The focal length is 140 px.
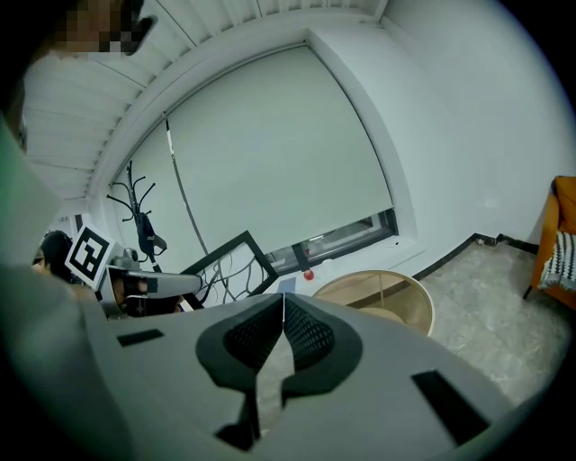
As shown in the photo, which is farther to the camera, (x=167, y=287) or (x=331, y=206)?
(x=331, y=206)

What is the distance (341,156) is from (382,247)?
2.663 feet

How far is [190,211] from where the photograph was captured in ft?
3.69

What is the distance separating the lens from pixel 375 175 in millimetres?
931

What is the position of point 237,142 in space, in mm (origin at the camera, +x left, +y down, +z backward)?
(418, -714, -982)

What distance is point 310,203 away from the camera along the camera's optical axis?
1019 mm

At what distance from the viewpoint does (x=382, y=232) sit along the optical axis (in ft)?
3.73

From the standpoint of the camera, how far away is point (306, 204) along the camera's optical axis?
1.02 m

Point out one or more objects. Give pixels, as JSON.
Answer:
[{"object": "table", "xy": [421, 307]}]

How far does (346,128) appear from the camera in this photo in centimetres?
88.7

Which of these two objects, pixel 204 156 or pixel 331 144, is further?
pixel 204 156

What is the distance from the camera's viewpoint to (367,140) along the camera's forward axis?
88.8 centimetres

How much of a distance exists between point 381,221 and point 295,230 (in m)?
0.92

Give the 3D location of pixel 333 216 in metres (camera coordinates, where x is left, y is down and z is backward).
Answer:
(-0.354, -0.095, -1.019)

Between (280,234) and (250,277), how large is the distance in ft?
2.79

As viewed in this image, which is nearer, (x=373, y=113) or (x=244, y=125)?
(x=373, y=113)

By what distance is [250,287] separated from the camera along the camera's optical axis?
22.7cm

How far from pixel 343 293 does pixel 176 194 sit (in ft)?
5.47
